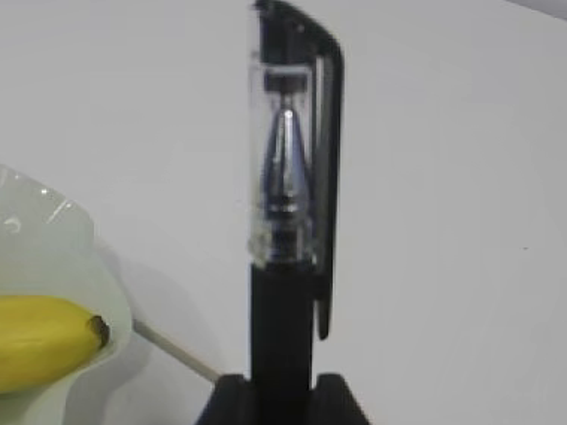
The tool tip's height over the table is 16.2 cm.
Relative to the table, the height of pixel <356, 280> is 0.0 cm.
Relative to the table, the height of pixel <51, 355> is 5.1 cm.
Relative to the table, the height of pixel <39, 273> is 3.6 cm.
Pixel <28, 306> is 5.8 cm above the table.
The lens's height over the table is 25.8 cm.
